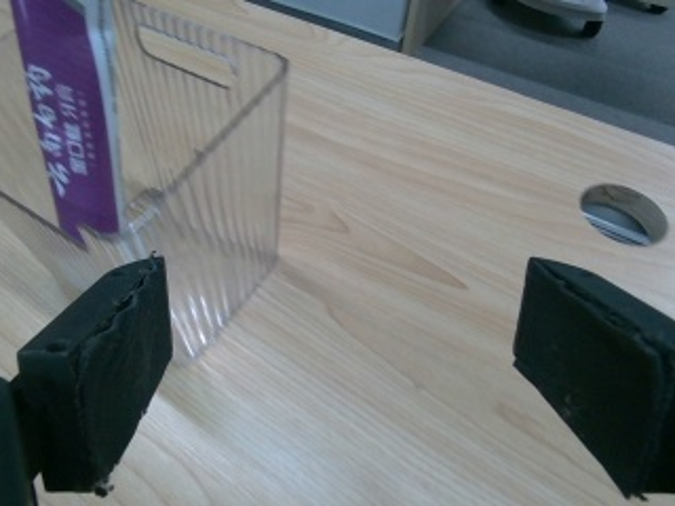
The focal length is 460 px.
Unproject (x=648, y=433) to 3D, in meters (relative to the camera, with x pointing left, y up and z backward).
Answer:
(-0.044, -0.025, -0.067)

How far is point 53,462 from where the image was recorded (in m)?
0.063

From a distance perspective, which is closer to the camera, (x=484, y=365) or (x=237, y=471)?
(x=237, y=471)

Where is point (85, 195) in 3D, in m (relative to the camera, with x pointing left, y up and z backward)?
(0.112, 0.026, -0.195)

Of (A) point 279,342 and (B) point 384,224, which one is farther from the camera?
(B) point 384,224

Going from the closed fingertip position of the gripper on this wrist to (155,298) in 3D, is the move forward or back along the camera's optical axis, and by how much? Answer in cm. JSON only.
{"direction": "back", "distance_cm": 2.6}

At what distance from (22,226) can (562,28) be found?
182.1cm

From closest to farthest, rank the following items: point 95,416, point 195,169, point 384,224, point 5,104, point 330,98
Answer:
point 95,416 < point 195,169 < point 5,104 < point 384,224 < point 330,98

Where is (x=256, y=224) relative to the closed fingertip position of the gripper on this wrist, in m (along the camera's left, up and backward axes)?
(0.037, 0.019, -0.087)

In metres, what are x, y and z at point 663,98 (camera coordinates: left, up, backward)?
(-0.938, 0.449, -1.385)

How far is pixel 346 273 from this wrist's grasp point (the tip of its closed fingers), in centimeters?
13.7

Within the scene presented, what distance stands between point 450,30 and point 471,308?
1.550m

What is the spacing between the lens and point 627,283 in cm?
25.9

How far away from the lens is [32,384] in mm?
59

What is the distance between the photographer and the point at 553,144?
1.063 feet

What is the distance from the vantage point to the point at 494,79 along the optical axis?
139.8 centimetres

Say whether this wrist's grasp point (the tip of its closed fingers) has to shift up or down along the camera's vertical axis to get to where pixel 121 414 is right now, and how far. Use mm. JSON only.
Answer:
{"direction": "down", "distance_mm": 20}

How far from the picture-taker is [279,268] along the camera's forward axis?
248mm

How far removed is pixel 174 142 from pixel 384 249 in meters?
0.127

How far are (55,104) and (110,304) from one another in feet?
0.478

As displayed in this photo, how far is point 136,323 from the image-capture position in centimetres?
7.7

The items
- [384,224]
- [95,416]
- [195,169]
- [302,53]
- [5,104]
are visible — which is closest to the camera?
[95,416]

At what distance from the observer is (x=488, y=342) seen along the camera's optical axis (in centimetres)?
23.2

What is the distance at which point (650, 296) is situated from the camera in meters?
0.255

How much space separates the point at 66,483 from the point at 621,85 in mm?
1694

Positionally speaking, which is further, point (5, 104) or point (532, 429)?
point (532, 429)

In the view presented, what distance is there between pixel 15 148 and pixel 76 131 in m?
0.032
